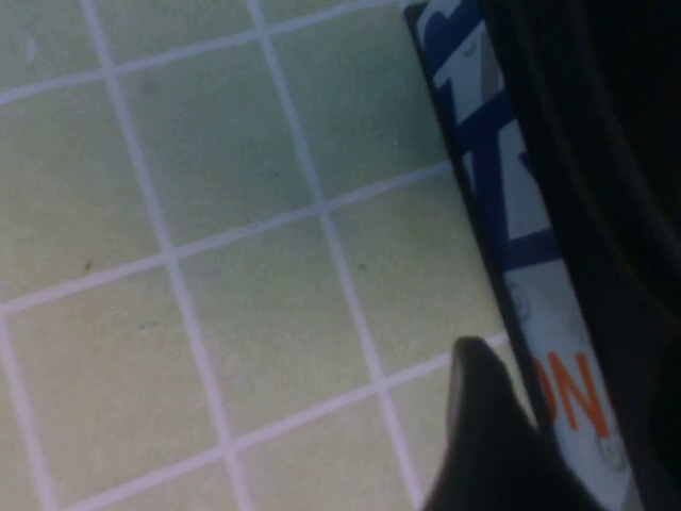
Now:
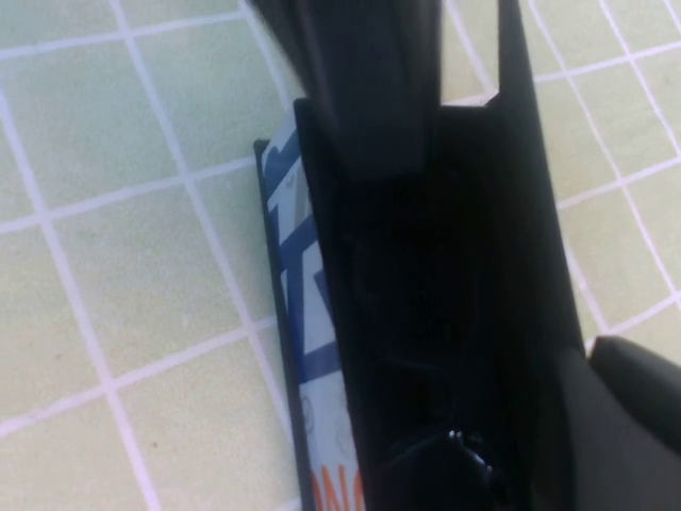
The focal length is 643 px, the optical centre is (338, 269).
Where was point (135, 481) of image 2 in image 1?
[345, 301]
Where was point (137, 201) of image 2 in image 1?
[347, 20]
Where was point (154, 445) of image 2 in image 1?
[362, 269]
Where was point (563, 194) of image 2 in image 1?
out of view
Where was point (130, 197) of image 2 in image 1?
[340, 15]
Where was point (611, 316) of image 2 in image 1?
out of view
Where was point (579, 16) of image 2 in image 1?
out of view
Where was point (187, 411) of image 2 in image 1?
[393, 239]
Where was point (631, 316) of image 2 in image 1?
out of view
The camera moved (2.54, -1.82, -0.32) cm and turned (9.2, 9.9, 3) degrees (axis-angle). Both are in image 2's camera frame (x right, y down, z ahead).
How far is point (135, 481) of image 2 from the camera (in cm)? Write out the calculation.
Match in image 1: (345, 301)
Lens distortion: small
Without the rotation = (345, 301) rotated by (-9.2, -9.9, -3) degrees = (236, 410)
Parallax in x = 236 - 135 = 101 px
Pixels from centre = 236 - 338 = -102 px
Depth = (focal length * move right - pixels from centre * move ahead) / parallax = (643 * 2.54 - (-102) * (-0.32)) / 101 = (1633.22 - 32.64) / 101 = 1600.58 / 101 = 15.8 cm
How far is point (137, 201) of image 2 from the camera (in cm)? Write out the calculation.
Match in image 1: (347, 20)
Lens distortion: small
Without the rotation = (347, 20) rotated by (-9.2, -9.9, -3) degrees = (227, 133)
Parallax in x = 227 - 137 = 90 px
Pixels from centre = 227 - 338 = -111 px
Depth = (focal length * move right - pixels from centre * move ahead) / parallax = (643 * 2.54 - (-111) * (-0.32)) / 90 = (1633.22 - 35.52) / 90 = 1597.7 / 90 = 17.8 cm
